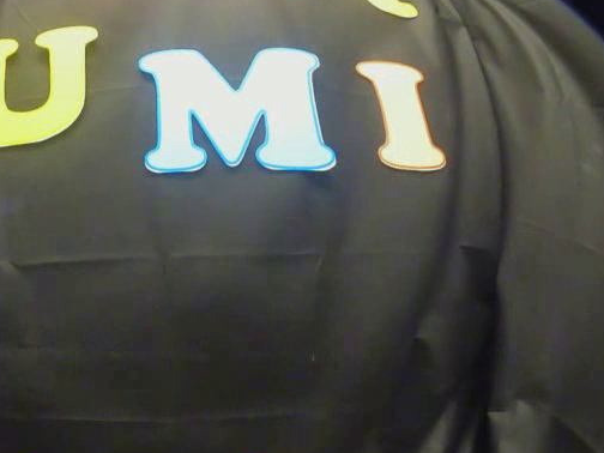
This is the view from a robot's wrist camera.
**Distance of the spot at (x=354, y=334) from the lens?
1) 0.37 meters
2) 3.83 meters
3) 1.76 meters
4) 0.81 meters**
4

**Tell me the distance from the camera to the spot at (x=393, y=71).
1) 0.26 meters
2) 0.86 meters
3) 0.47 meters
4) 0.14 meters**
2

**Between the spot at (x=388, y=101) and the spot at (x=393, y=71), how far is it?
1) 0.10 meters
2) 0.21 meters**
1

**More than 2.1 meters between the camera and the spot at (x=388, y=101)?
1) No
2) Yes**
1

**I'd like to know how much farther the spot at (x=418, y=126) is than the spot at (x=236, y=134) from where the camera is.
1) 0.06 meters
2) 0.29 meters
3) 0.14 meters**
3

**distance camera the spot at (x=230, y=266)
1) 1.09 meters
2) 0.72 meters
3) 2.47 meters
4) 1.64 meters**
2

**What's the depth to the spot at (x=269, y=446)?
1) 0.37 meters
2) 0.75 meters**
2

